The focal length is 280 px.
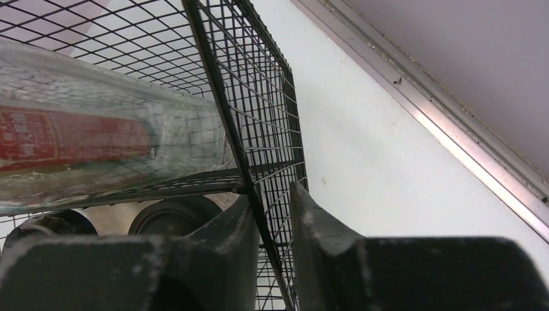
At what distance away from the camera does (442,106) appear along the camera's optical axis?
262 mm

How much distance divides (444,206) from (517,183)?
0.214 feet

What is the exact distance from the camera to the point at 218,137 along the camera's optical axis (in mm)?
228

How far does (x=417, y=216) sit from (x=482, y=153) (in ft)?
0.27

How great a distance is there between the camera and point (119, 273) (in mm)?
32

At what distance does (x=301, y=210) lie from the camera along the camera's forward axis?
10.1 cm

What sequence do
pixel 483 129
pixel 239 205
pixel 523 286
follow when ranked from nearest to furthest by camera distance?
pixel 523 286
pixel 239 205
pixel 483 129

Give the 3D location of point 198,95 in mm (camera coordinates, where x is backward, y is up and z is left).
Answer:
(-301, 66, 85)

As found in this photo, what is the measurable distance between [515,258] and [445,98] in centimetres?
27.1

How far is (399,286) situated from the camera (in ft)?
0.10

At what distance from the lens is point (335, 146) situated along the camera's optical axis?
0.28 metres

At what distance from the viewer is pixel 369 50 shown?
0.27m

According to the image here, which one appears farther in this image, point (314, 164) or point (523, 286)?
point (314, 164)

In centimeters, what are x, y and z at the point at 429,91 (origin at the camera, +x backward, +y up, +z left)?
(-26.4, 6.3, -14.6)

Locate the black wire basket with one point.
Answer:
(259, 97)

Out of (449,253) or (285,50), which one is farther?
(285,50)

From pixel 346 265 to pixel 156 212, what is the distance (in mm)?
148

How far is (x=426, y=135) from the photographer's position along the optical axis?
263 mm
